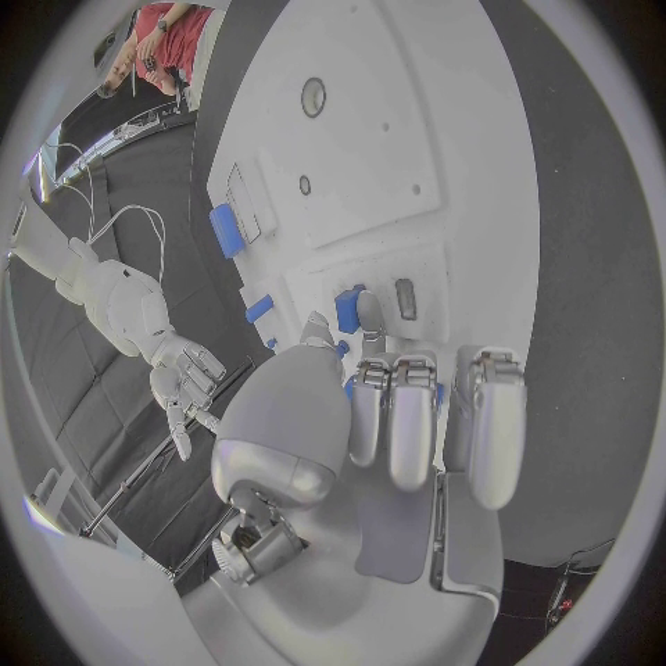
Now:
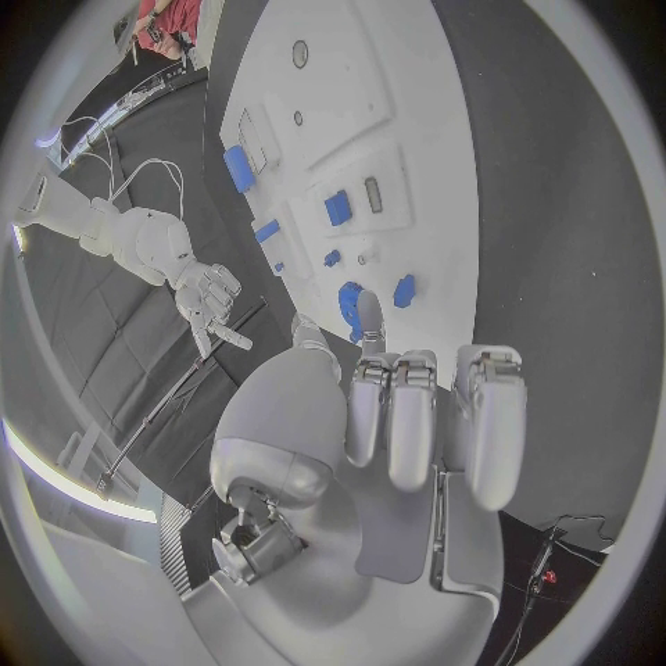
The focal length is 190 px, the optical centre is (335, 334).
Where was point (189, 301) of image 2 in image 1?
[165, 387]
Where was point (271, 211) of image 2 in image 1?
[263, 284]
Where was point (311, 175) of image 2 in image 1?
[317, 256]
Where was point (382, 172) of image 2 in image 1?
[421, 275]
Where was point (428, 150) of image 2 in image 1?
[482, 255]
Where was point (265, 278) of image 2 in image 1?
[253, 344]
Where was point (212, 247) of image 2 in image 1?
[198, 298]
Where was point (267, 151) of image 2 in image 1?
[261, 219]
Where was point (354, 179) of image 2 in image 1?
[380, 276]
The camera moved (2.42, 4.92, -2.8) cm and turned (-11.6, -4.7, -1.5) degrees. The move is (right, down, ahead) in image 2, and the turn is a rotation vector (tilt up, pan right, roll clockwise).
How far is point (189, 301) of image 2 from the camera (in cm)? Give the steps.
Same point in image 1: (165, 387)
Lens distortion: too large to triangulate
Depth by eye ~ 23.4 cm
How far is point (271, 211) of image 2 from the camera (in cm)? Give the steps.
Same point in image 1: (263, 284)
Lens distortion: too large to triangulate
Depth by eye ~ 25.8 cm
